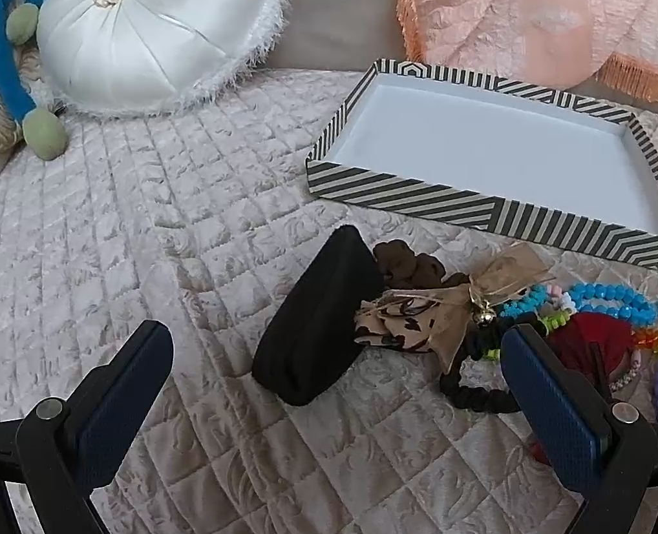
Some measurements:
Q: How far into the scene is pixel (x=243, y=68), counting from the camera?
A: About 431 mm.
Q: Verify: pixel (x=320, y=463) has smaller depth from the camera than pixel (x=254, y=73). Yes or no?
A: yes
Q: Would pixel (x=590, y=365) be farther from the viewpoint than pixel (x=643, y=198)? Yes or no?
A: no
